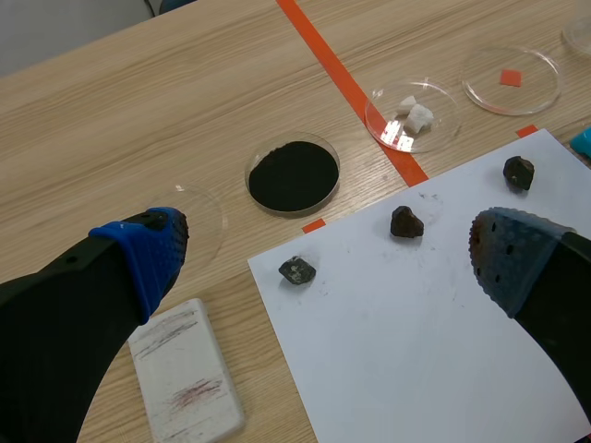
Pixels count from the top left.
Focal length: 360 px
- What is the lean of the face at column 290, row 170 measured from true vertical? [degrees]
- About 88 degrees.
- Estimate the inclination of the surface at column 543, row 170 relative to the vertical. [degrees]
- About 90 degrees.
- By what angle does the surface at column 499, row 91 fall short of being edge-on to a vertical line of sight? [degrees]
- About 90 degrees.
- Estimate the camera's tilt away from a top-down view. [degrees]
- About 29 degrees.
